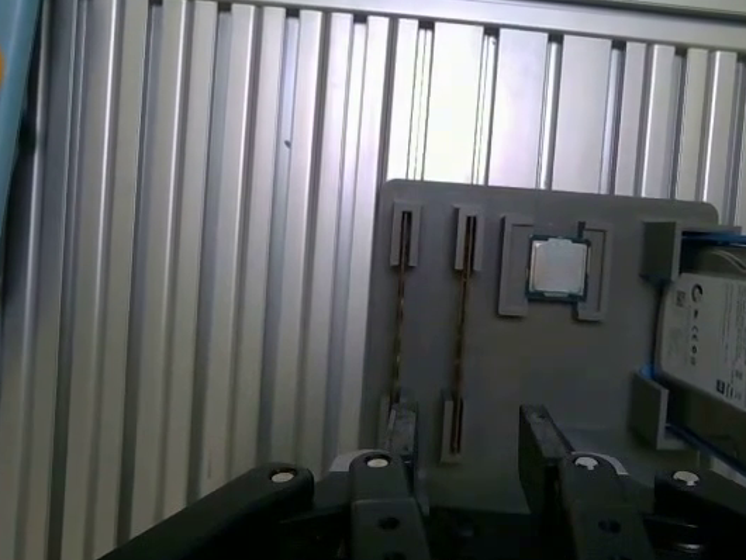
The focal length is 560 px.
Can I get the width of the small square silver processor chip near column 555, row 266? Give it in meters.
0.034 meters
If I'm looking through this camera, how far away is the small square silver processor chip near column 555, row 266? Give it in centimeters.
32.2 centimeters
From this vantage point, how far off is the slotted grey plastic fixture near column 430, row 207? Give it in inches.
12.9 inches
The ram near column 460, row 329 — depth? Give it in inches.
12.9 inches
